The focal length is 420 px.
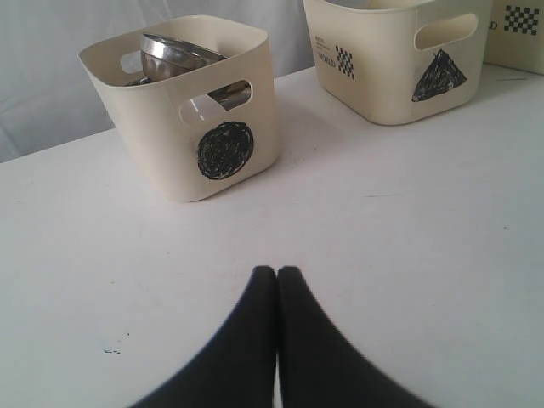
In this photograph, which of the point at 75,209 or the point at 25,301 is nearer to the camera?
the point at 25,301

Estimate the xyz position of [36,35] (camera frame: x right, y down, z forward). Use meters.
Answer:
(-0.355, -0.226, 0.638)

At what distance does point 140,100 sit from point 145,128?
3.1cm

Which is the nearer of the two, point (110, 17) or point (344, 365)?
point (344, 365)

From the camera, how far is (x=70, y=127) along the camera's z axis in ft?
2.370

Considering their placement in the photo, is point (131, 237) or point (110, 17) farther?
point (110, 17)

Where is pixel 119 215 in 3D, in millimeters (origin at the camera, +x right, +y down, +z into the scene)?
(-170, 34, 470)

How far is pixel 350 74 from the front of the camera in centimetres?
53.5

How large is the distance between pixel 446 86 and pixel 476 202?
0.182 meters

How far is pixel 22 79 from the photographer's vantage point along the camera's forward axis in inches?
26.10

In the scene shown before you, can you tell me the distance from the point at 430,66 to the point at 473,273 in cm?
25.9

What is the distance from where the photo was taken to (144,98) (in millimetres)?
376

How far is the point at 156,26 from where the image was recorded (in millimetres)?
545

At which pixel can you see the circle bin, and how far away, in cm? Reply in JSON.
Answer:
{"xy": [195, 127], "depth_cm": 41.1}

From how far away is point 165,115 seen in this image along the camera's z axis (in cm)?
38.9

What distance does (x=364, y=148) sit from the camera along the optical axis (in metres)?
0.499

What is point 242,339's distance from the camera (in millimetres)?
79

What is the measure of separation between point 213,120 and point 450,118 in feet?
0.984
